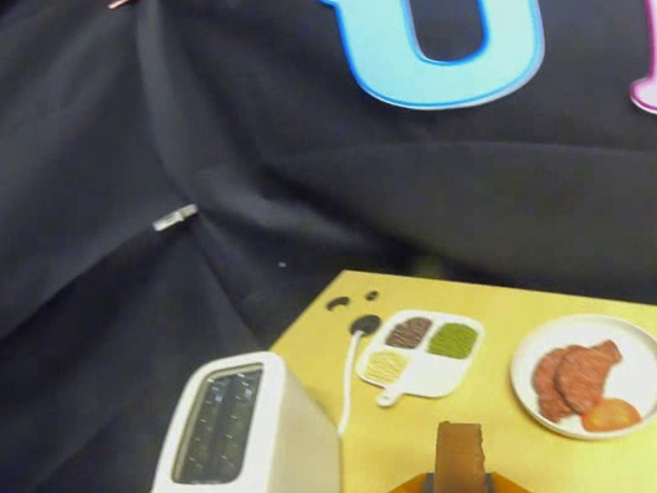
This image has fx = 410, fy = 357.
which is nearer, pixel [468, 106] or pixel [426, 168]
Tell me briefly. Looks like pixel [468, 106].
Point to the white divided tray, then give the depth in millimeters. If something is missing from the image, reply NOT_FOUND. [421, 355], 520 millimetres
